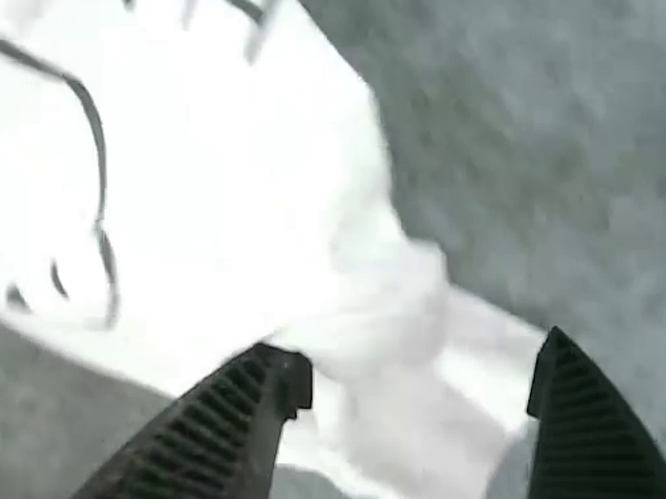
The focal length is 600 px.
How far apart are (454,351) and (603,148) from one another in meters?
0.07

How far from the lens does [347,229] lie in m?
0.17

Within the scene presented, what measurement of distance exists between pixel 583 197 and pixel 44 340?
0.17 metres

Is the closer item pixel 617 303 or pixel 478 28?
pixel 478 28

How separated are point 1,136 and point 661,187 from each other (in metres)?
0.18

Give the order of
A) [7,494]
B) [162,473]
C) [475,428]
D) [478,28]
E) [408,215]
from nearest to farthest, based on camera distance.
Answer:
1. [162,473]
2. [478,28]
3. [408,215]
4. [475,428]
5. [7,494]

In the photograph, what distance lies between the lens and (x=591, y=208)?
0.16 meters

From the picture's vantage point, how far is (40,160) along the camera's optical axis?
0.565 feet

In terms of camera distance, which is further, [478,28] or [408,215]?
[408,215]

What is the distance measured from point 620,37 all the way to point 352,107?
0.07 meters

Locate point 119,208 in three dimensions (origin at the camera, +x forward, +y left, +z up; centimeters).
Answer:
(17.5, 6.1, 1.2)

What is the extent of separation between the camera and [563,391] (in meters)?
0.11

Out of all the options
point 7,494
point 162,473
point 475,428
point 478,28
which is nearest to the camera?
point 162,473

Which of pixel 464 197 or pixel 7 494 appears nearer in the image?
pixel 464 197

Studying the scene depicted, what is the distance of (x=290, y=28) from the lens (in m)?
0.14

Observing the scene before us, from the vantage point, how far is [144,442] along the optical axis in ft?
0.31

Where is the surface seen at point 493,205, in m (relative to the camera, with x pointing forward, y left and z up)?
(0.163, -0.044, 0.012)

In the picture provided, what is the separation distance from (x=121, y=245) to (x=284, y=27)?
7.8 cm

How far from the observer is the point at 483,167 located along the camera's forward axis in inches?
6.19

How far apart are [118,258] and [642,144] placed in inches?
5.76

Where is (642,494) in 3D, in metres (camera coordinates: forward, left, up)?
(0.083, -0.043, -0.034)

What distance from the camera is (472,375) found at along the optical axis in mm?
185

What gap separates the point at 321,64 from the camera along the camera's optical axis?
14.8 centimetres
